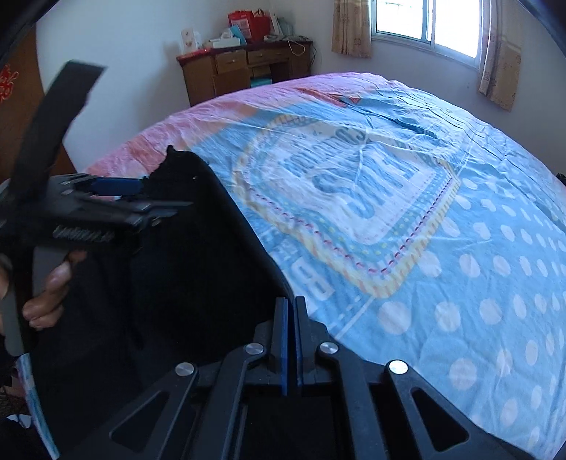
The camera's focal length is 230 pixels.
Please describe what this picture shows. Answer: A black gripper is positioned over dark fabric on a bed with a blue patterned cover, while a hand holds a black device at the left and furniture and a curtained window are visible in the background.
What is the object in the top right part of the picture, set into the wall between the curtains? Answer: It is a window.
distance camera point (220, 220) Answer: 22.2 centimeters
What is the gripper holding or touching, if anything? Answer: Black fabric.
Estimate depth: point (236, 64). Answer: 140.1 centimeters
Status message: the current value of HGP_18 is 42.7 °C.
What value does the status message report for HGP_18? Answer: The status message reports a value of 42.7 °C for HGP_18.
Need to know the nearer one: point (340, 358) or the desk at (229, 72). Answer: point (340, 358)
